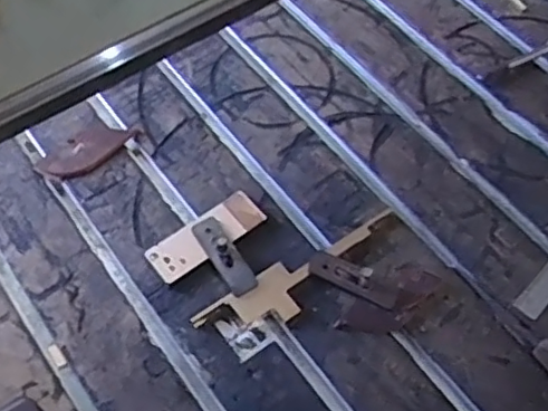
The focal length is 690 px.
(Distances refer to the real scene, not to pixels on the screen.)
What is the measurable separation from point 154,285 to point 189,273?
0.039m

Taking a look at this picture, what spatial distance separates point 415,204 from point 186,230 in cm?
26.0

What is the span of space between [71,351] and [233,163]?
0.930ft

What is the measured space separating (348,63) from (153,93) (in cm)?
25.4

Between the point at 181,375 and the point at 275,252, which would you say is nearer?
the point at 181,375

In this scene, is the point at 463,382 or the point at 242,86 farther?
the point at 242,86

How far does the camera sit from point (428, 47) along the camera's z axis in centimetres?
92.0

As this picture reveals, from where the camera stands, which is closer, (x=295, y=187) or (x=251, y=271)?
(x=251, y=271)

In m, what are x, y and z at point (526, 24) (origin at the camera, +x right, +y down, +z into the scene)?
(0.340, -0.244, 0.942)

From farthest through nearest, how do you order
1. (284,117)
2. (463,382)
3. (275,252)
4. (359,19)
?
(359,19), (284,117), (275,252), (463,382)

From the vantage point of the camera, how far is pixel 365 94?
0.874m

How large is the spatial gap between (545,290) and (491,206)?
0.383 feet

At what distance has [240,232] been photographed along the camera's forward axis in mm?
754

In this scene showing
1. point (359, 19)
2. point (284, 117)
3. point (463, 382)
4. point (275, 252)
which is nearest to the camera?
point (463, 382)

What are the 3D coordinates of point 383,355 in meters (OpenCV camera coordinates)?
(0.110, 0.150, 0.681)

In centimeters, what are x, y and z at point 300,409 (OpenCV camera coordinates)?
(2.6, 19.8, 65.9)

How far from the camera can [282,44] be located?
92.1 cm

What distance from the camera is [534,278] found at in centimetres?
73.0

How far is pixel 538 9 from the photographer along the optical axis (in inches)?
37.59

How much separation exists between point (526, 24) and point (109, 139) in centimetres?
57.2

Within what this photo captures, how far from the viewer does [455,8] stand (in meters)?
0.954

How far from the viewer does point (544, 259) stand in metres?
0.745

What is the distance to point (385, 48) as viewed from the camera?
35.97 inches
